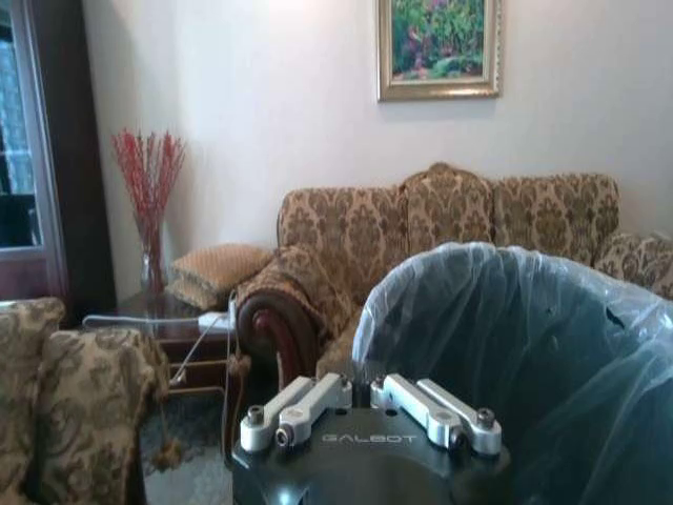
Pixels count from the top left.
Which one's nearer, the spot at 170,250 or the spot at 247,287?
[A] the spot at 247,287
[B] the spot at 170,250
A
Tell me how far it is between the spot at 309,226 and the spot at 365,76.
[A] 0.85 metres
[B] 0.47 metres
A
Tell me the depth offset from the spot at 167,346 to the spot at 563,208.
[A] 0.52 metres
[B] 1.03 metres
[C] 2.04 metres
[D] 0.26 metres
A
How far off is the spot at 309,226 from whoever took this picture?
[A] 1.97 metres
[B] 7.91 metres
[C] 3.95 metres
A
